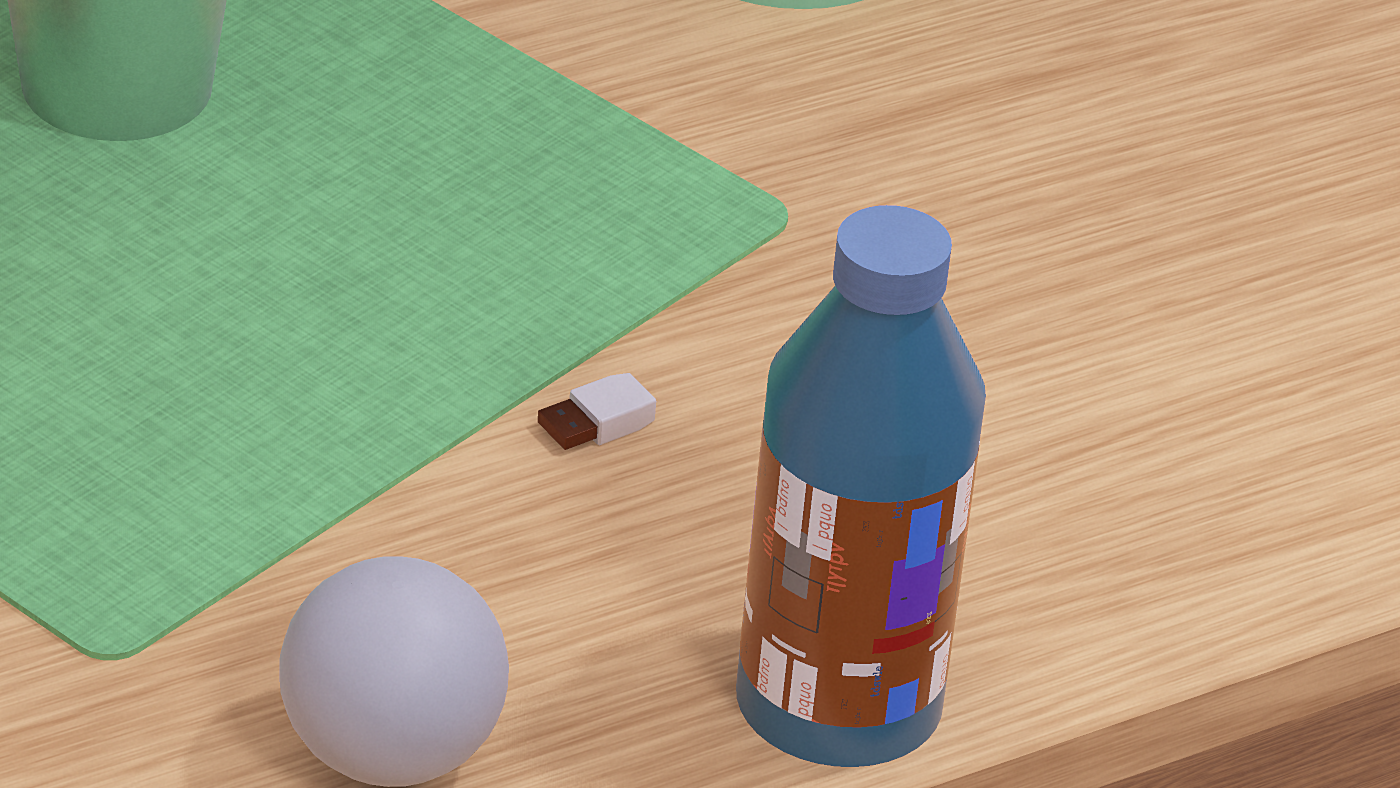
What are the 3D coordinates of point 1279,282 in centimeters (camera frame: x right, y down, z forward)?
(18.1, -3.5, 161.2)

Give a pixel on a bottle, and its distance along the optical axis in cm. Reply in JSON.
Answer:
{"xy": [862, 504], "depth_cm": 136.7}

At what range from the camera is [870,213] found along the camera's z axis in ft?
4.450

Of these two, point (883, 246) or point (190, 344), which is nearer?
point (883, 246)

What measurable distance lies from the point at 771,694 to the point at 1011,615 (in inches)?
3.68

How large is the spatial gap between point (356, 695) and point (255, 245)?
0.255 metres

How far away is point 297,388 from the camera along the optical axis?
5.031 ft

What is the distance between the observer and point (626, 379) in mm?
1536

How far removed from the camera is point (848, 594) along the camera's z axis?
1387 mm

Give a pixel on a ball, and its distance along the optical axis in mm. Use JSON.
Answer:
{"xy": [394, 671], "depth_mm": 1367}

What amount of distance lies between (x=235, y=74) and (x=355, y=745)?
13.61 inches

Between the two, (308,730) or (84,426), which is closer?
(308,730)

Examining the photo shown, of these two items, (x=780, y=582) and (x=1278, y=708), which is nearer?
(x=780, y=582)

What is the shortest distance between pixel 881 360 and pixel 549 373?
0.712ft

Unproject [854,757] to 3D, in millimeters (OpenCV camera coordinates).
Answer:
(43, 100, 1425)

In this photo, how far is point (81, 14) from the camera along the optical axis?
1.585 m

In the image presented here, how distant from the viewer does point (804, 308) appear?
62.40 inches

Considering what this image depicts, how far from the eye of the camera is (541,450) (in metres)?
1.523

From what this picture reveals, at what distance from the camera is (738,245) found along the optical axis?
1.603m
